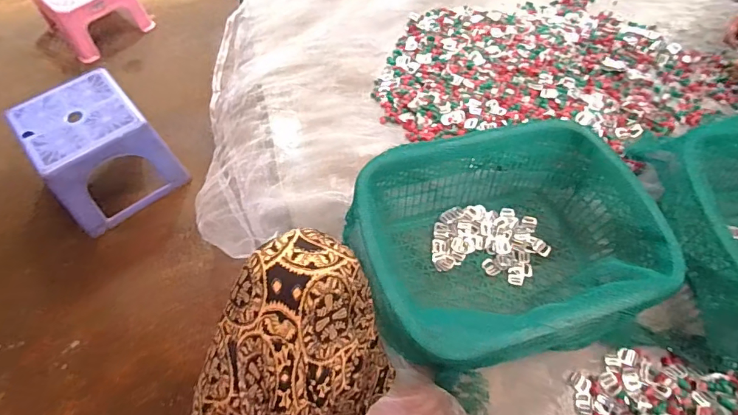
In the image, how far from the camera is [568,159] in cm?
83.4

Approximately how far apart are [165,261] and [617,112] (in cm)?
106.4

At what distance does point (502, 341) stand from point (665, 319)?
468 millimetres

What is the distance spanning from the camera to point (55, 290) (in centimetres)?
93.8

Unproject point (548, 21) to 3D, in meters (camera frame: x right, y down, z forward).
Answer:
(0.475, -0.491, 1.168)

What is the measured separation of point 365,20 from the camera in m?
1.194

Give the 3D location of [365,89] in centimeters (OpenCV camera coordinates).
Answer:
(-0.8, -28.1, 105.4)

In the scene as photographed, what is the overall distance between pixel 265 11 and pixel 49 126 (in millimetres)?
601

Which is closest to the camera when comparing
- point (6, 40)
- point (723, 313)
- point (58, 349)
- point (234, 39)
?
point (723, 313)

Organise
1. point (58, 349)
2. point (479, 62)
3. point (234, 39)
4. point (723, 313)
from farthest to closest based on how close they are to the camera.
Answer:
point (234, 39)
point (479, 62)
point (58, 349)
point (723, 313)

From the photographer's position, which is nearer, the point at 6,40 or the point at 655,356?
the point at 655,356

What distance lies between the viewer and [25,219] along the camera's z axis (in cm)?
102.8

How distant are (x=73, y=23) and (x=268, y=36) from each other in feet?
1.943

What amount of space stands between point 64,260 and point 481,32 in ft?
3.671

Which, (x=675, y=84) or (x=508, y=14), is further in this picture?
(x=508, y=14)

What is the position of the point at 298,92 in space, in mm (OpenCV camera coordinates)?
(-163, -267, 1023)

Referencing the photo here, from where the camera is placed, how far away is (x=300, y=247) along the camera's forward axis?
0.369 m

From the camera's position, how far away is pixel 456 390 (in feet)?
2.294

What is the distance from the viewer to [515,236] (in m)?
0.848

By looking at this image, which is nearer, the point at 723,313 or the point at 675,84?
the point at 723,313

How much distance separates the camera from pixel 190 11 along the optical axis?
1.485m

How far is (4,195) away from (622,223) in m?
1.347

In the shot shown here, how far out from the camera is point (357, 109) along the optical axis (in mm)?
1018
